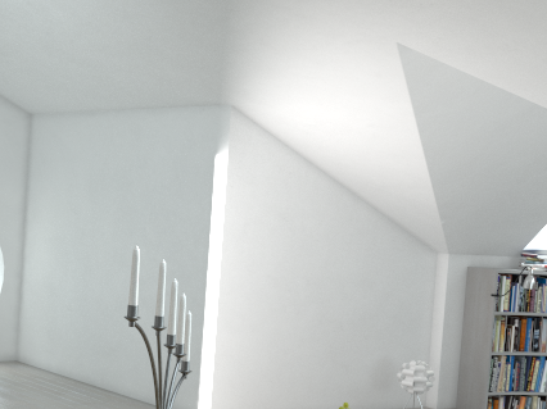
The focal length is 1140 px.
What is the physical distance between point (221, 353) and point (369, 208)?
2028 mm

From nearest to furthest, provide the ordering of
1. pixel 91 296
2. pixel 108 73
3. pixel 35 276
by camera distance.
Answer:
pixel 108 73 → pixel 91 296 → pixel 35 276

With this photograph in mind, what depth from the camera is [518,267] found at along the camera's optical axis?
11.4 meters

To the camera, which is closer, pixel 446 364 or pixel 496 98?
pixel 496 98

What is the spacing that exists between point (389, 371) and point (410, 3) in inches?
190

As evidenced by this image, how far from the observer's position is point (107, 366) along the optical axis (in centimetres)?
1050

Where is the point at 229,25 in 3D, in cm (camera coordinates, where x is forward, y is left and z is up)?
(785, 31, 122)

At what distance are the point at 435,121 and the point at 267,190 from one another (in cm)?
181

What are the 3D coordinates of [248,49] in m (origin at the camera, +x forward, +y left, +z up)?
(8.12, 0.18, 1.09)

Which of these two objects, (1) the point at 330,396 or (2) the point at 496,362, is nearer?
(1) the point at 330,396

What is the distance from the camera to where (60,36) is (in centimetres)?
928

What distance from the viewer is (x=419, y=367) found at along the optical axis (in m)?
10.2

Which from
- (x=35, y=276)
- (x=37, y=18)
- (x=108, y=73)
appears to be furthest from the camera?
(x=35, y=276)

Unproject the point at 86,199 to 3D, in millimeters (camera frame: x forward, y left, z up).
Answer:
(10914, 1805, 53)

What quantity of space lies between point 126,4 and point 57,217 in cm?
370

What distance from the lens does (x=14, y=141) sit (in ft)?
38.4

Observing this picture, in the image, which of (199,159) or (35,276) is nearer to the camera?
(199,159)

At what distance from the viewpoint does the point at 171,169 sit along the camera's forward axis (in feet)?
32.4

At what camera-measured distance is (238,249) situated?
9418 mm

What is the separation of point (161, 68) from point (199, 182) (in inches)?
41.3

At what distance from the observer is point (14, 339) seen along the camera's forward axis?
1179 centimetres

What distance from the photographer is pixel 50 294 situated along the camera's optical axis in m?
11.4

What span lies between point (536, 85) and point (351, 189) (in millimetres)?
3298
